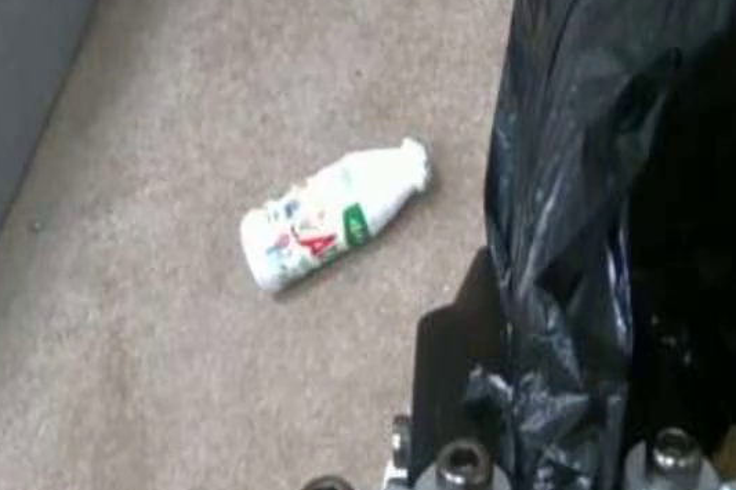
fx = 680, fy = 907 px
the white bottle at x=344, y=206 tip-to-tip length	14.8 cm
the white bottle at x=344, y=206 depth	49.8 cm
